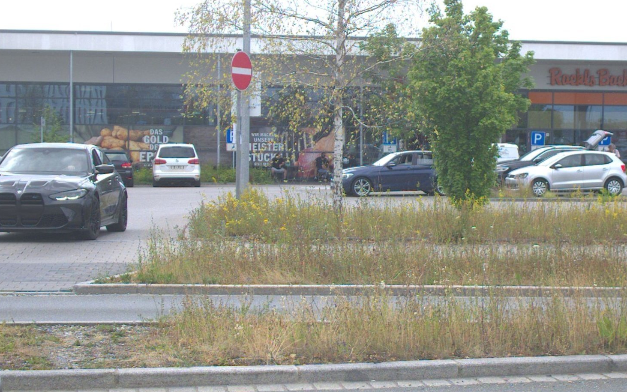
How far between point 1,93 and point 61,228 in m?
48.3

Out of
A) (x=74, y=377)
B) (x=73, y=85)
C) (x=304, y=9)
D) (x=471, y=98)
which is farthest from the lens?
(x=73, y=85)

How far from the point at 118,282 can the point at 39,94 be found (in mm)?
53579

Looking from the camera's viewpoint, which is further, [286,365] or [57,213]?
[57,213]

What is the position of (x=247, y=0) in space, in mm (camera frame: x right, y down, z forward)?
(-1032, -3054, 23136)

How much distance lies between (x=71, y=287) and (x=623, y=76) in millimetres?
58924

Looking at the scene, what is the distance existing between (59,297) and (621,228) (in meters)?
9.94

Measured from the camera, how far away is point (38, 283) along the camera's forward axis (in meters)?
15.9

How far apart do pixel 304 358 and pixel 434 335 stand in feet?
3.12

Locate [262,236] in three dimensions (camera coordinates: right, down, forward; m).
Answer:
(-0.60, 0.48, 17.40)

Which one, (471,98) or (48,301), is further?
(471,98)

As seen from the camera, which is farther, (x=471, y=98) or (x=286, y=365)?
(x=471, y=98)

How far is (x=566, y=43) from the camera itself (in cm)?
6645

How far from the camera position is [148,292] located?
15.2m

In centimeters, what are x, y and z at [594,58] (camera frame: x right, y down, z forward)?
(1277, -624, 6660)

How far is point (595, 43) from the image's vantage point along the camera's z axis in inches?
2622

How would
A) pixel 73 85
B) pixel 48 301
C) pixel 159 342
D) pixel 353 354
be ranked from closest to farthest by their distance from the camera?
pixel 353 354
pixel 159 342
pixel 48 301
pixel 73 85

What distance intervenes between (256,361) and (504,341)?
1.73 m

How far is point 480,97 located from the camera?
28.3 meters

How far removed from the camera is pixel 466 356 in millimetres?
9627

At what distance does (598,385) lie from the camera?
930 centimetres

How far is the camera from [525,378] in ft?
30.6

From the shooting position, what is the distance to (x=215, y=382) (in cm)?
889
